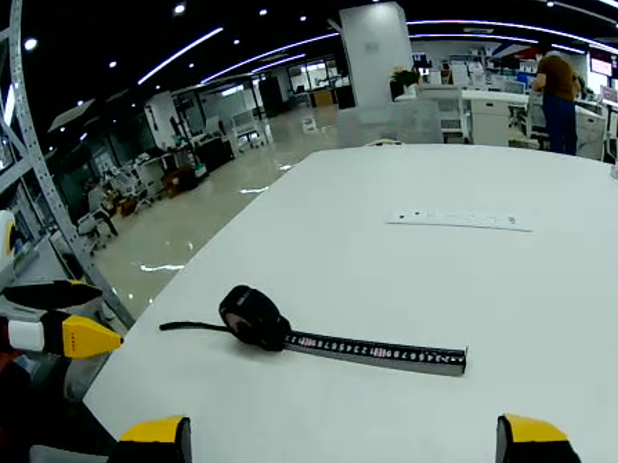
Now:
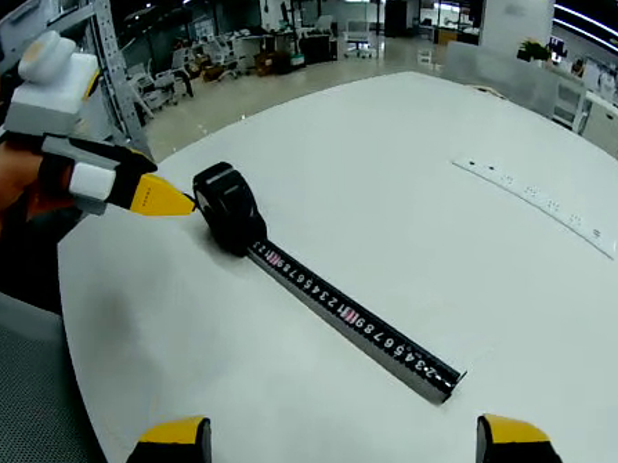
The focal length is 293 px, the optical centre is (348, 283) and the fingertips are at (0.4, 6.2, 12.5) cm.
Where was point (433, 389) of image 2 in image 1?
[454, 367]
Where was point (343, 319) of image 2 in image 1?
[377, 357]
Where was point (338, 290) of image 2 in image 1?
[364, 341]
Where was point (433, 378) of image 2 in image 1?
[450, 361]
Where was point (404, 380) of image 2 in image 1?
[432, 372]
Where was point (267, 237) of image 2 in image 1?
[291, 328]
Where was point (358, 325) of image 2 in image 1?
[388, 355]
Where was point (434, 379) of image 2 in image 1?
[451, 361]
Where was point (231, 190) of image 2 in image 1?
[258, 304]
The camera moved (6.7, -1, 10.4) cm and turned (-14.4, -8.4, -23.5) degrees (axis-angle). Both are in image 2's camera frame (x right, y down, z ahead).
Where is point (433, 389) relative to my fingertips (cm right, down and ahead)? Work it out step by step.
Match in image 1: (454, 367)
Lens distortion: too large to triangulate
Depth by eye: about 20.0 cm
Right of the camera: about 6.3 cm
Down from the camera: about 7.8 cm
From the fingertips = (right, down, depth) - fingertips = (6.3, 7.8, 20.0) - (0.4, 6.2, 12.5) = (5.9, 1.6, 7.5) cm
Between the fingers? no
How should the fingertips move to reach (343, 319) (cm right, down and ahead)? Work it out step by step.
Match in image 1: (377, 357)
Lens distortion: small
With the camera's turn undone = (377, 357) rotated by (14.4, 8.4, 23.5) degrees = (402, 298)
Disparity in x = 402 - 343 = 59 px
Pixels from centre = 402 - 348 = 54 px
Depth = (focal length * move right - pixels from centre * move ahead) / disparity = (293 * 6.7 - 54 * 10.4) / 59 = (1963.1 - 561.6) / 59 = 1401.5 / 59 = 23.8 cm
Right of the camera = (x - centre x) * depth / focal length = (343 - 348) * 23.8 / 293 = -0.4 cm
Down from the camera = (y - centre y) * depth / focal length = (319 - 283) * 23.8 / 293 = 2.9 cm
From the fingertips = (right, down, depth) - fingertips = (-0.4, 2.9, 23.8) - (0.4, 6.2, 12.5) = (-0.8, -3.3, 11.3) cm
Between the fingers? no
